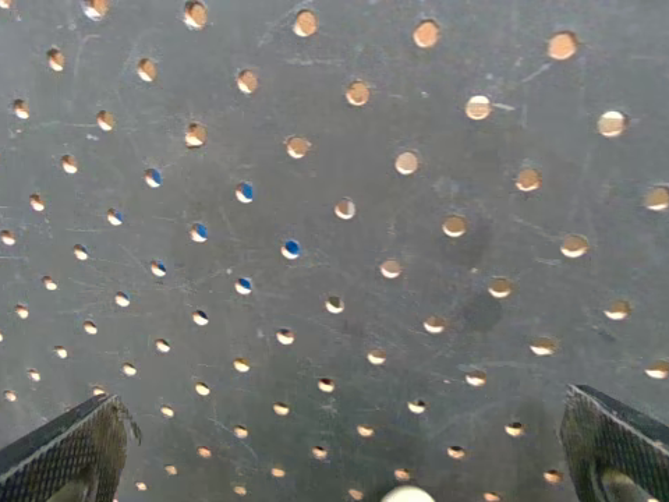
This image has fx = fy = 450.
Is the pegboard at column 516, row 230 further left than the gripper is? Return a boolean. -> False
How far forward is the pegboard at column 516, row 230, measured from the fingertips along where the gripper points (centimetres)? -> 3.5 cm
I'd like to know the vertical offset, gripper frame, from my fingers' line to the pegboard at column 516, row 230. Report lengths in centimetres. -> 3.0 cm up
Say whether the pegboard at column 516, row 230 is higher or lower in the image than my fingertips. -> Higher
